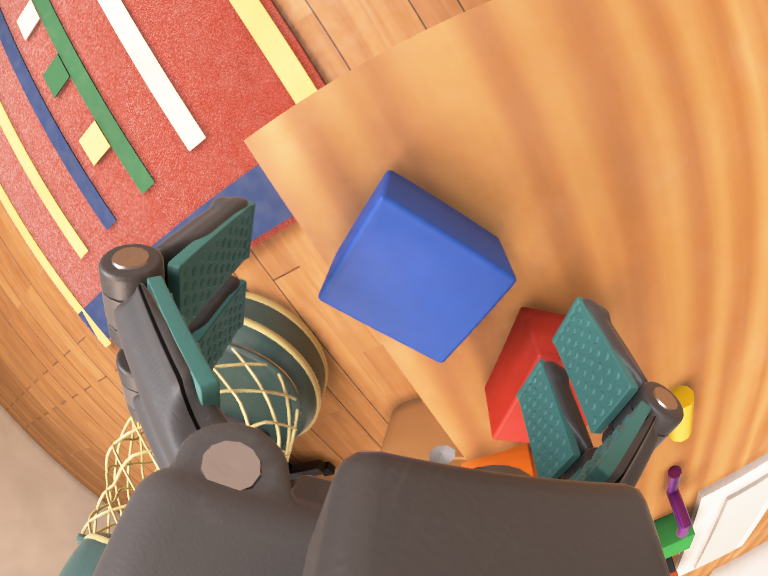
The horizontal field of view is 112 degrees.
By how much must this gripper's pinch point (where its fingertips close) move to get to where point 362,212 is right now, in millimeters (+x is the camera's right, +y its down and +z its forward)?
(-16, -39, 25)

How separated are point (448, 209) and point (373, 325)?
0.187 ft

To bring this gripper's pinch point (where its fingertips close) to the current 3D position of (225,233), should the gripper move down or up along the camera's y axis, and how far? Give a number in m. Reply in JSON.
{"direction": "up", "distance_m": 0.023}

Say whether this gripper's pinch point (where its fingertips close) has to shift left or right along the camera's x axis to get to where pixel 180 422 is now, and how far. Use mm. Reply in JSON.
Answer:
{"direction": "left", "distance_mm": 39}

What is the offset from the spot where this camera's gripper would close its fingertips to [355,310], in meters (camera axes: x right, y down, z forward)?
(-0.018, 0.001, 0.017)

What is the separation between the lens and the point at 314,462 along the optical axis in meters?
1.537

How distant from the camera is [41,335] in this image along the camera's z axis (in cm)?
140.0

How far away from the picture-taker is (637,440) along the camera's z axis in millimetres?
70

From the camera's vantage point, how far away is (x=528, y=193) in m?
0.162

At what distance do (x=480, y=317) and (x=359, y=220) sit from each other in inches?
2.39

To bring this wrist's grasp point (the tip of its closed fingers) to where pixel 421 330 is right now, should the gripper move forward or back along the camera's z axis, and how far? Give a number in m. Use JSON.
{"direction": "forward", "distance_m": 0.019}

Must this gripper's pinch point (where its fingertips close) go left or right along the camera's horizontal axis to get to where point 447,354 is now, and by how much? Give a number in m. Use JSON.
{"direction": "right", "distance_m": 0.019}

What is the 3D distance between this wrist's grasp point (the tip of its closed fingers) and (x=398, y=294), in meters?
0.013

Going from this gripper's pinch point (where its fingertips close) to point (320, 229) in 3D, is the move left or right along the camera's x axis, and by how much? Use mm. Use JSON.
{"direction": "left", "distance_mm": 36}

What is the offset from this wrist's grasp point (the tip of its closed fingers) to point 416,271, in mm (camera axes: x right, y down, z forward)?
(5, -14, 6)

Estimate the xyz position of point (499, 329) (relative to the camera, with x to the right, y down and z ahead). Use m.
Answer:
(0.061, 0.022, 0.200)

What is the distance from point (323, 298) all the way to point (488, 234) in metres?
0.076

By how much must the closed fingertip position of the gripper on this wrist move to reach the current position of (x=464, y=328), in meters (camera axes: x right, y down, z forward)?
(0.025, 0.008, 0.017)

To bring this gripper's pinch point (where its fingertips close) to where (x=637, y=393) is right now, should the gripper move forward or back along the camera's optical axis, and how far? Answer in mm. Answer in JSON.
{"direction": "back", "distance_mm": 46}

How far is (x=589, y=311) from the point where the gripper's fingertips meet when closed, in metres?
0.064
